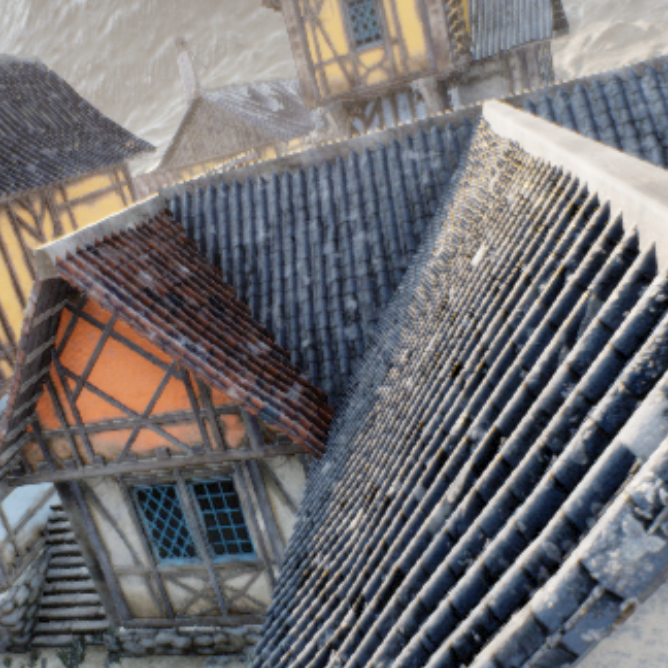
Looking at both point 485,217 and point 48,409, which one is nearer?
point 485,217

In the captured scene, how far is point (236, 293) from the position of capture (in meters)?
8.62

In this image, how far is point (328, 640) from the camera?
11.3ft

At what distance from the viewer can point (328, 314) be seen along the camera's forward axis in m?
8.23

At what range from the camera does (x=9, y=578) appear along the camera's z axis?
1037 centimetres

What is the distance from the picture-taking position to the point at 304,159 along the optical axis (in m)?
8.96

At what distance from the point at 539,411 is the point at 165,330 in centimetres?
511

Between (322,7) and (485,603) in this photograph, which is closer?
(485,603)

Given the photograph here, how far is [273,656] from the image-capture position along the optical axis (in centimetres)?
426

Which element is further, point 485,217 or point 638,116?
point 638,116

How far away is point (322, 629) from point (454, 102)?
1932 centimetres

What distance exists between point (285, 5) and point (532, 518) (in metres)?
18.3

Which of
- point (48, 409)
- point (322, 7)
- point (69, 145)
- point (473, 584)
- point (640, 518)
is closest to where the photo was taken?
point (640, 518)

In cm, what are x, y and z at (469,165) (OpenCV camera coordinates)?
(145, -188, 750)

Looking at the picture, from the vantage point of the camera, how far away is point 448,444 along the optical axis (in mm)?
3104

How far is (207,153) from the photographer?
30306mm

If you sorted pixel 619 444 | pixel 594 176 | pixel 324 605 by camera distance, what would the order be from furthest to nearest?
pixel 324 605 > pixel 594 176 > pixel 619 444

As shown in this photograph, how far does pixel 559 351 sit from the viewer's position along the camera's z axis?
247 centimetres

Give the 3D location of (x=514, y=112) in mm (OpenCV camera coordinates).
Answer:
(1598, -2027, 6181)

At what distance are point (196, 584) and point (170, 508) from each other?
50.7 inches

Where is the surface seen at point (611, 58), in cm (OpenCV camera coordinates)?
(2872, -2923, 7294)

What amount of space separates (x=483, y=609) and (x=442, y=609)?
285mm

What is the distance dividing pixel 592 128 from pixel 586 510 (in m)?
7.22
